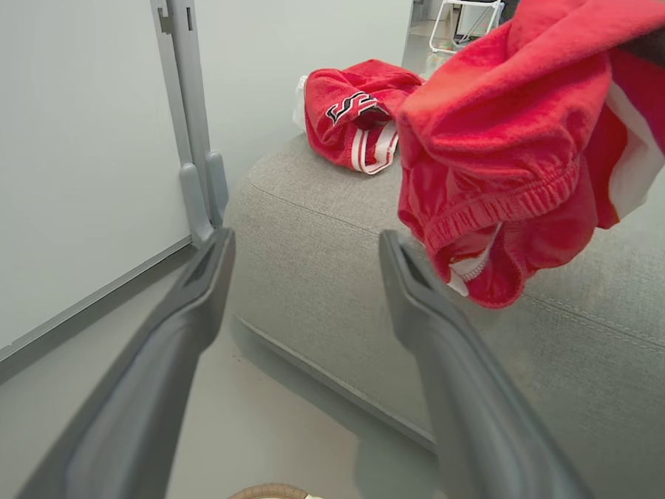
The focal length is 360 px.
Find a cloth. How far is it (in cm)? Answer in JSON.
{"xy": [540, 120], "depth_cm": 15.1}
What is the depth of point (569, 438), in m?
0.298
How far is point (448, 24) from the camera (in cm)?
338.1
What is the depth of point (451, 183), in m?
0.189
